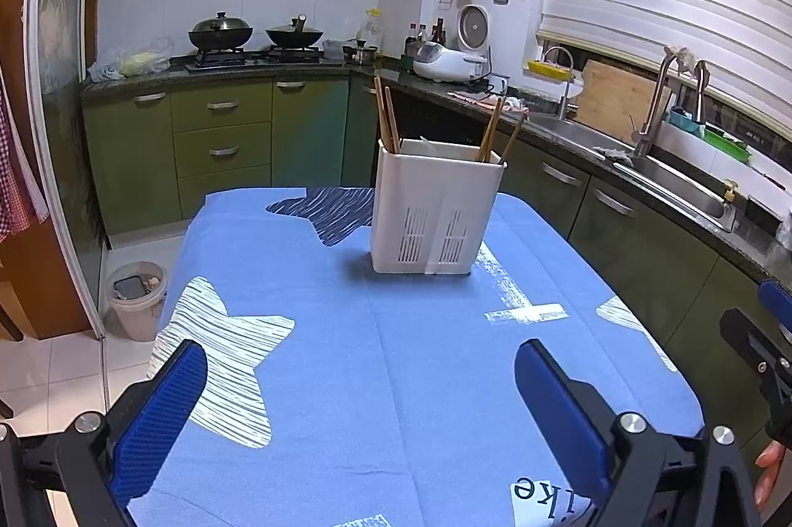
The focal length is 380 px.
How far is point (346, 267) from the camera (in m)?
0.484
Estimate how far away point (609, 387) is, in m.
0.330
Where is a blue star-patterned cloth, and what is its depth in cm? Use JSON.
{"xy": [334, 211], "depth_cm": 60.8}
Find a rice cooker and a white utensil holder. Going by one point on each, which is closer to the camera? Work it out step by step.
Rice cooker: at (443, 64), depth: about 152.5 cm
White utensil holder: at (432, 202), depth: about 42.4 cm
Compare the depths: 42.4 < 152.5
Closer: white utensil holder
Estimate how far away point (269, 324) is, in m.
0.383
